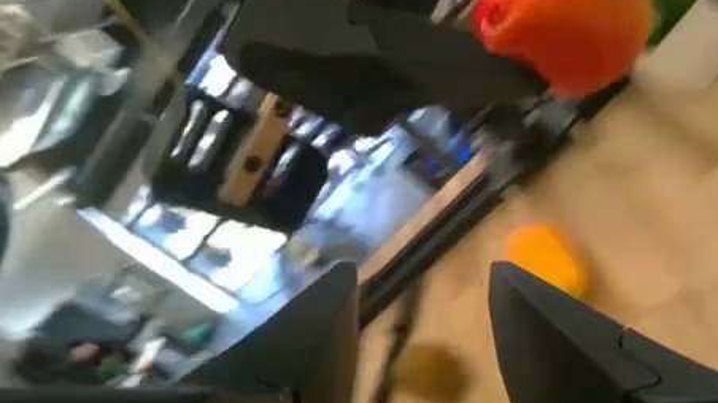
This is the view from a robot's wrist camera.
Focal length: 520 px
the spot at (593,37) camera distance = 3.3 in
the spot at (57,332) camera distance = 150.7 in
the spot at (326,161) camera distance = 7.1 in
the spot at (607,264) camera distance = 16.3 in
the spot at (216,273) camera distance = 180.7 in
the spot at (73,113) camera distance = 174.8 in
